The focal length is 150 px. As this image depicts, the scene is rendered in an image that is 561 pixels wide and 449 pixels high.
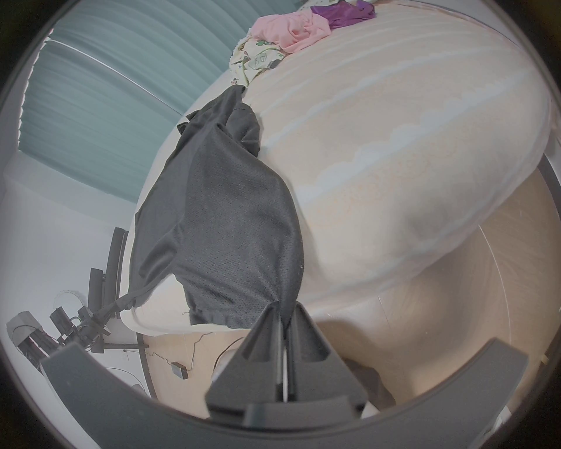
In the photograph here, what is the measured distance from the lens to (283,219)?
0.097m

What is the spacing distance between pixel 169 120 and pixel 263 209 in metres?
1.937

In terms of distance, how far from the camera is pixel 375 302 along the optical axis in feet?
1.221

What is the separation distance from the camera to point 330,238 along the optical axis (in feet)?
0.289

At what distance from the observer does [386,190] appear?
7.5 centimetres

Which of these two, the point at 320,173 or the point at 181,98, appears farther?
the point at 181,98

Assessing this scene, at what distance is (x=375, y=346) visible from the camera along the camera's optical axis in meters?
0.317

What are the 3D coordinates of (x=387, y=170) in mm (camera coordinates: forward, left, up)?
(75, -63, 32)

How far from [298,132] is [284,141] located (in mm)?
15

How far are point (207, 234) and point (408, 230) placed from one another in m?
0.160

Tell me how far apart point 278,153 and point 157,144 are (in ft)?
6.858

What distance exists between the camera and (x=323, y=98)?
11.9 centimetres

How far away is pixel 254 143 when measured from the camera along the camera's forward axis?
0.138m

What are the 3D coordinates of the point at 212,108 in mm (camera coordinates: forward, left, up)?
(265, 149, 253)

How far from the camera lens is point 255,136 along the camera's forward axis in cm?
14.6

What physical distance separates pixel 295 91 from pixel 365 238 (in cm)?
18.9

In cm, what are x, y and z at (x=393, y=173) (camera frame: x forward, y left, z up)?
(7.4, -6.6, 3.0)

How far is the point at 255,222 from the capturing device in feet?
0.358

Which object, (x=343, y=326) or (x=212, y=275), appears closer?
(x=212, y=275)

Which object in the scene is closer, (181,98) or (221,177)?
(221,177)

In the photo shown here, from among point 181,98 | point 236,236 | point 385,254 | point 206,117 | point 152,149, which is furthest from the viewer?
point 152,149

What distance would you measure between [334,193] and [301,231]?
0.103ft

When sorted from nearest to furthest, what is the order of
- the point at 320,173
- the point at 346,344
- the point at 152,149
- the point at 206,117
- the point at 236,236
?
the point at 320,173 → the point at 236,236 → the point at 206,117 → the point at 346,344 → the point at 152,149
